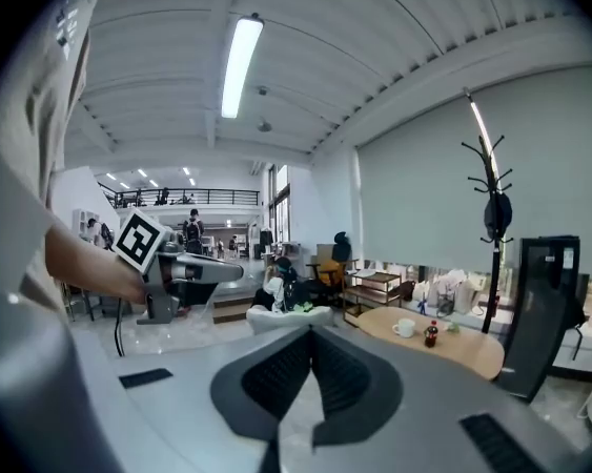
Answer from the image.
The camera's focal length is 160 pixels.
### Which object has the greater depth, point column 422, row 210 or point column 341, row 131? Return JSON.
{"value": "point column 341, row 131"}

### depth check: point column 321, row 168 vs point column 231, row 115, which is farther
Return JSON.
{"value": "point column 321, row 168"}

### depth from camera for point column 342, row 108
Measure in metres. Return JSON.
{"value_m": 1.95}

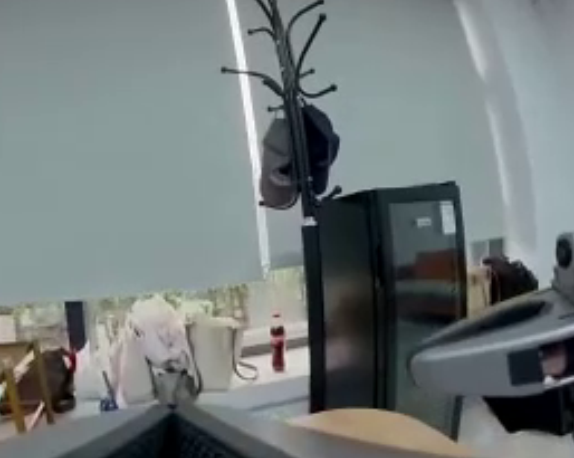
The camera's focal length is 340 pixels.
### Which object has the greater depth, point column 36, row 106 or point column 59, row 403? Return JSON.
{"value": "point column 36, row 106"}

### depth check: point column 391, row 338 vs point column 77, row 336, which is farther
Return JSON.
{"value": "point column 77, row 336"}

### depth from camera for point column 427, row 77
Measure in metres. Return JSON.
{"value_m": 2.07}

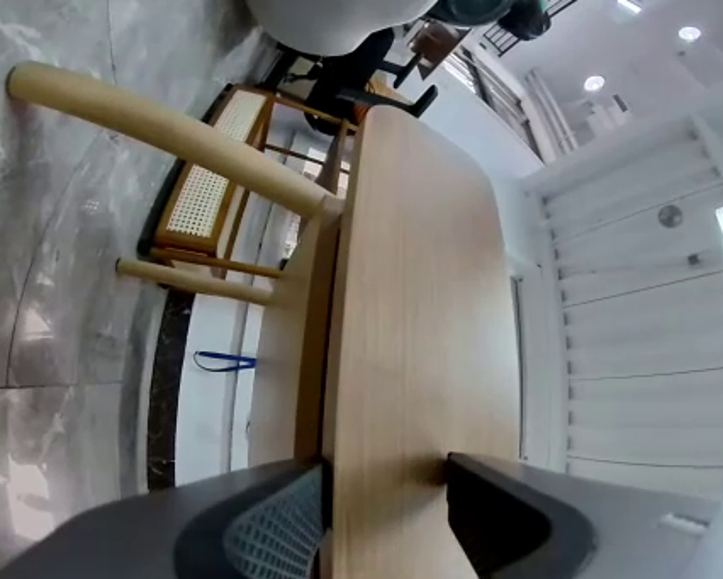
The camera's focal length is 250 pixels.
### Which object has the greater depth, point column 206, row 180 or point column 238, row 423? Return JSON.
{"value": "point column 238, row 423"}

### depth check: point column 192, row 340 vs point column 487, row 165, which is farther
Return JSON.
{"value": "point column 487, row 165"}

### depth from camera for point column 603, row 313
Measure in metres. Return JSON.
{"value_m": 1.80}

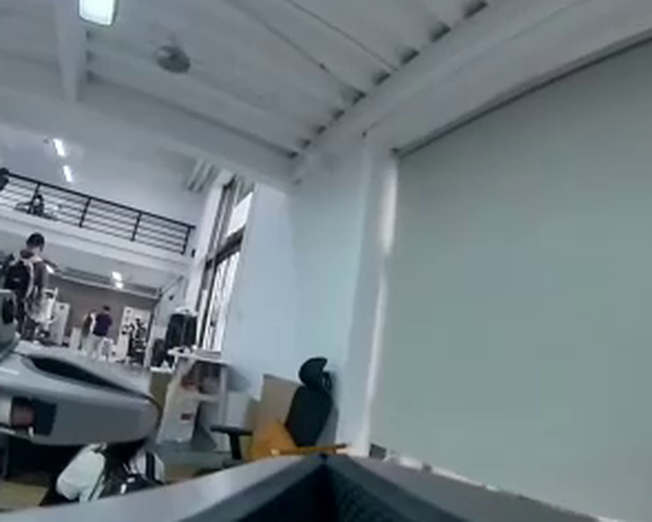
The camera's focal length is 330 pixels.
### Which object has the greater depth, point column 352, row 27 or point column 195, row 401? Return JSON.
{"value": "point column 195, row 401"}

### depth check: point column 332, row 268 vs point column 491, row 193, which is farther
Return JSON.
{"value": "point column 332, row 268"}

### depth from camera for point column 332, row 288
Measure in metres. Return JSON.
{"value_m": 2.13}

